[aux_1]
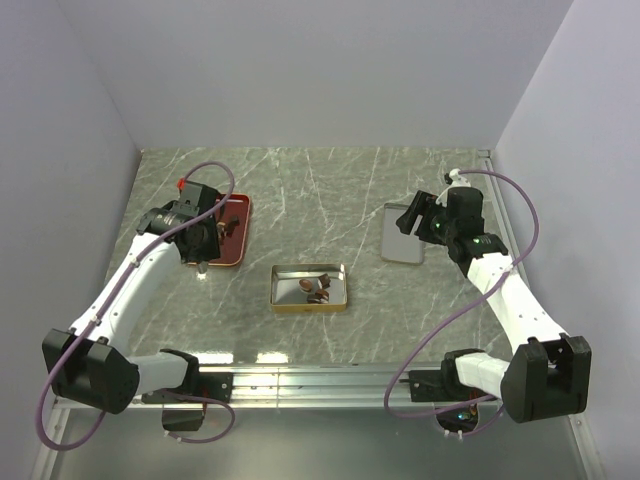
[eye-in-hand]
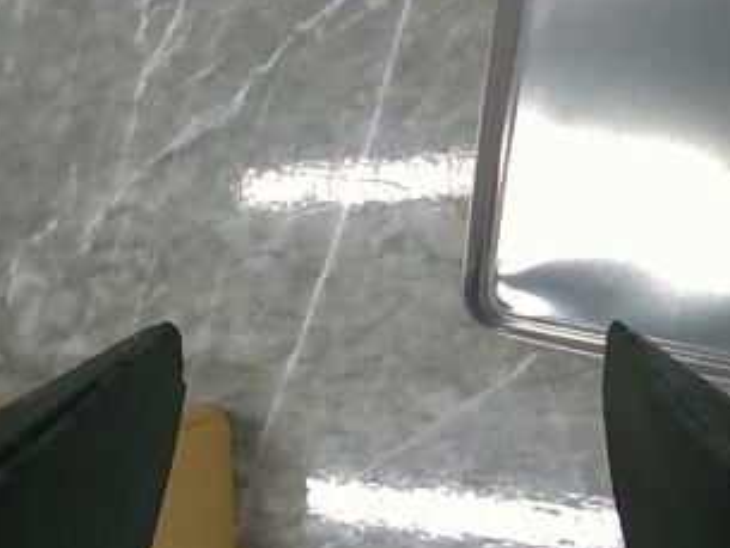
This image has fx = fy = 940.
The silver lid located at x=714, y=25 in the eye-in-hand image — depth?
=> Somewhere near 10.7 inches.
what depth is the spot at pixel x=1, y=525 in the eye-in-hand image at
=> I'd estimate 3.5 inches.
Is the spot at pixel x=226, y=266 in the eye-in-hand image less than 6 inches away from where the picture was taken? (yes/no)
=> No
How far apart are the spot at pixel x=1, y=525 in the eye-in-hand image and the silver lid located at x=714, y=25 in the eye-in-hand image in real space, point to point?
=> About 9.8 inches apart.
